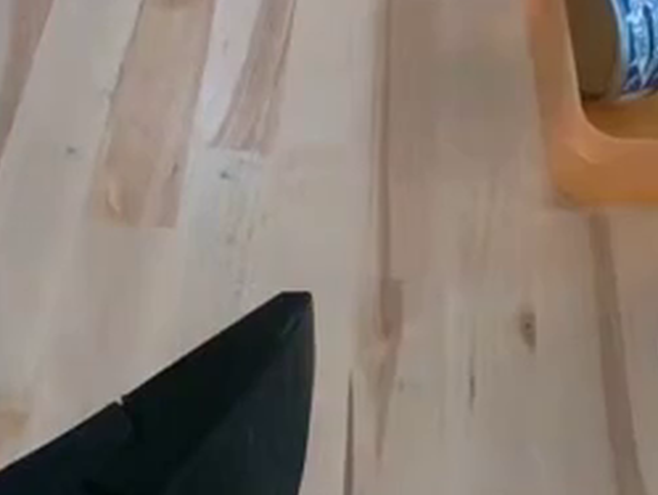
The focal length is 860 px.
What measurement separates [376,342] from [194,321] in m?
0.083

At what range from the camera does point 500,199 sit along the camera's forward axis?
441mm

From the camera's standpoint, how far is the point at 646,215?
1.451 ft

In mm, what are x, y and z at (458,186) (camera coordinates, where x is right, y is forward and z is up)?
(68, 443, 32)

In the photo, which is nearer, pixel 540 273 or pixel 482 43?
pixel 540 273

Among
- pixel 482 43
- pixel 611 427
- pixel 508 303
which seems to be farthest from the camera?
pixel 482 43

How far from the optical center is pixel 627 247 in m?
0.432

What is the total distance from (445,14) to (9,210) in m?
0.261

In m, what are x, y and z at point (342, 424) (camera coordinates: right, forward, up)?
(0.007, 0.382, -0.076)

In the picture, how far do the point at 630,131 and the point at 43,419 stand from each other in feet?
1.082

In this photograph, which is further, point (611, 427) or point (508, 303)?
point (508, 303)

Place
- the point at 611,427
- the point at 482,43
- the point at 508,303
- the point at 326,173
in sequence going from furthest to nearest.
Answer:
the point at 482,43, the point at 326,173, the point at 508,303, the point at 611,427

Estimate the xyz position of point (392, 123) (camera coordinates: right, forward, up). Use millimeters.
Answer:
(35, 460, 67)

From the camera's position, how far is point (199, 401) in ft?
0.252

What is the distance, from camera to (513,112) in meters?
0.469

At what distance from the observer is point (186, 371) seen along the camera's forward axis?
84 mm

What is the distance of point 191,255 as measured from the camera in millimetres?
415

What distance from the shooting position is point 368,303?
1.342ft

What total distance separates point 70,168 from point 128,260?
0.194 ft

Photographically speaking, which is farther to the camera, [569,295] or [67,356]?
[569,295]

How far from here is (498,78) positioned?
0.480m

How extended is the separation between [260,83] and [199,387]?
0.400 metres
